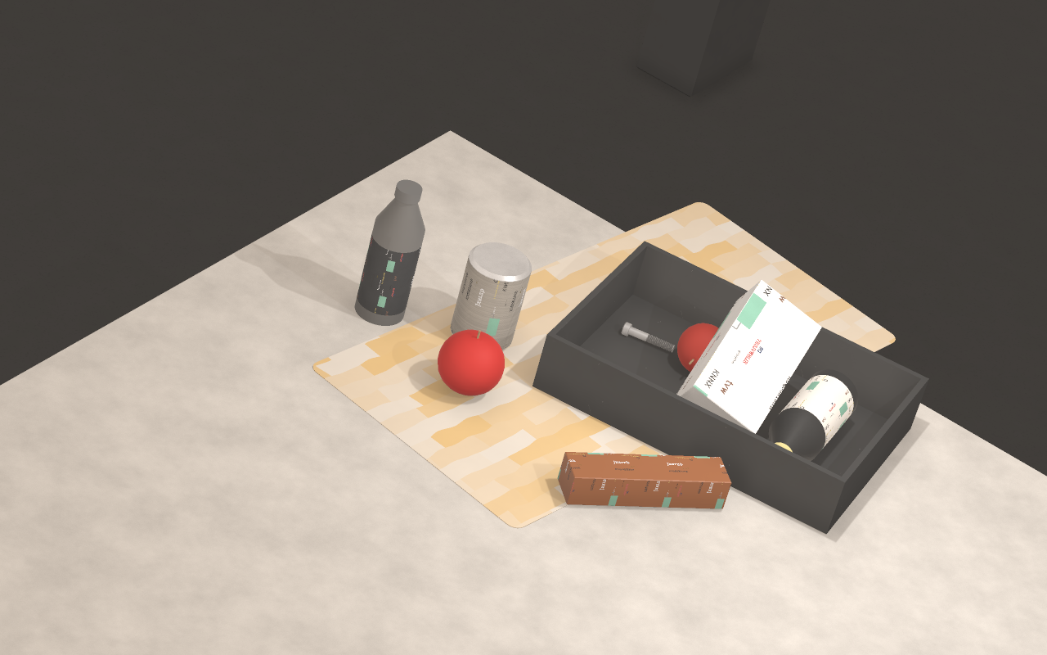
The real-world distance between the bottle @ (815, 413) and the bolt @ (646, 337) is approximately 0.25 m.
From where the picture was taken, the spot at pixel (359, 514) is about 3.46 m away.
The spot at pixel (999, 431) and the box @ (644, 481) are 1.73 m apart.
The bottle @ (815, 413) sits 3.69 m from the camera.
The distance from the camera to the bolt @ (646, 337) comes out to 3.83 m.
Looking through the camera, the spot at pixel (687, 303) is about 3.88 m away.
